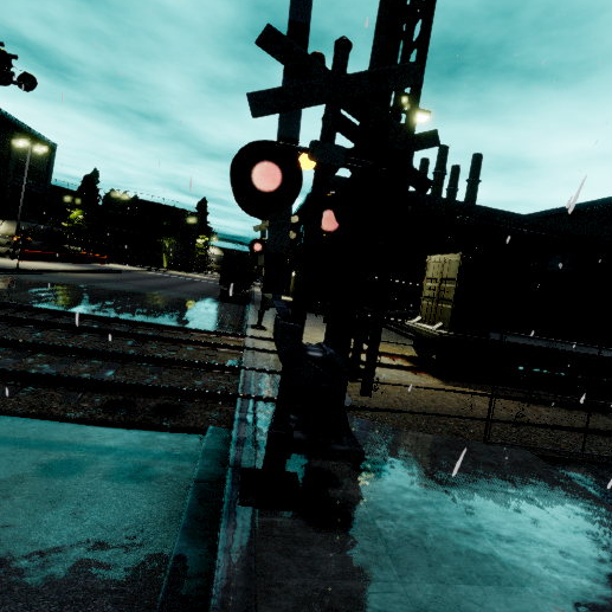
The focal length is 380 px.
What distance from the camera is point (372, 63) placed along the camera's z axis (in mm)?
5547

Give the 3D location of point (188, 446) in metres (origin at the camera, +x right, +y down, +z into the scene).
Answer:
(-1.72, 2.05, 5.74)

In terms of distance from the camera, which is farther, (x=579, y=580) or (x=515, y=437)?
(x=515, y=437)

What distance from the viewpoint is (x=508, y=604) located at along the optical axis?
132 inches

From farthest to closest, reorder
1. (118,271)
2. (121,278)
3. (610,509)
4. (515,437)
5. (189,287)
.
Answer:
(118,271) → (189,287) → (121,278) → (515,437) → (610,509)

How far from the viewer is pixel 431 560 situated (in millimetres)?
3746

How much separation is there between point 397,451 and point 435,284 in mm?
9097

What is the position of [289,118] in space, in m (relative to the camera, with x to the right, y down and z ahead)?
(-0.18, -2.07, 4.05)

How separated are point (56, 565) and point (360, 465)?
3.52 m

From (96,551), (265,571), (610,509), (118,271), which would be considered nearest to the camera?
(265,571)

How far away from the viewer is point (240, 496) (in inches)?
164

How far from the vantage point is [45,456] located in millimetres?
4920

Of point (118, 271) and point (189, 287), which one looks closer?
point (189, 287)

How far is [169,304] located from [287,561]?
792 inches

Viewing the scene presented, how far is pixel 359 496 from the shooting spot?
4646 millimetres

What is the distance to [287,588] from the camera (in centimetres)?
315

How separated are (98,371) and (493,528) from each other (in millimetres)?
7540

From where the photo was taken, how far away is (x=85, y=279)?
93.4ft

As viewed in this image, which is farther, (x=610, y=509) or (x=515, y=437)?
(x=515, y=437)

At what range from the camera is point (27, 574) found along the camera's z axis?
324 centimetres

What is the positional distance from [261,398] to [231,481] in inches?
113

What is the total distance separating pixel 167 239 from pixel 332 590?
7544 cm

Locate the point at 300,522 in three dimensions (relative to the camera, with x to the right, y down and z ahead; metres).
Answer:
(-0.06, 2.18, 3.99)
